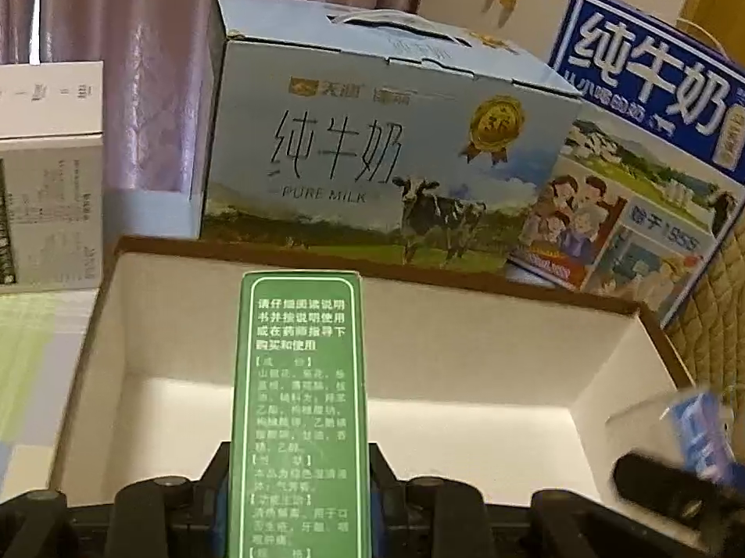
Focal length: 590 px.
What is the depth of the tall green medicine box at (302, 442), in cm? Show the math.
Physical size ≈ 2.7 cm
Edges: (231, 441), (367, 444)
Size in pixels = √((367 - 231)² + (444 - 441)²) = 136 px
Distance = focal length · physical size / size in pixels = 590 · 2.7 / 136 = 11.7 cm
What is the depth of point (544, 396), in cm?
41.2
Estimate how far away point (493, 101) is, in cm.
37.9
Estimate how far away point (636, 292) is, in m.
0.511
